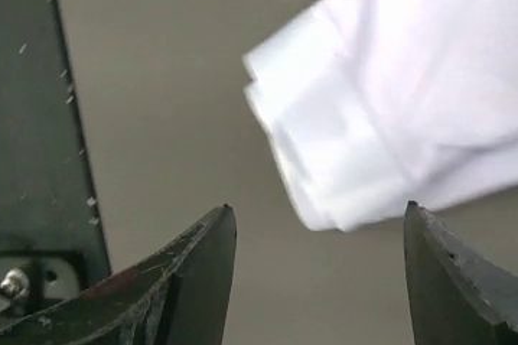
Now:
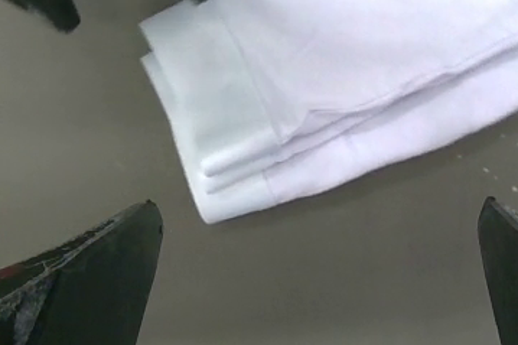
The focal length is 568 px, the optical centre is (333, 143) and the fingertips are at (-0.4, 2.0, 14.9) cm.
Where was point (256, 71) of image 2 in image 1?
[379, 115]
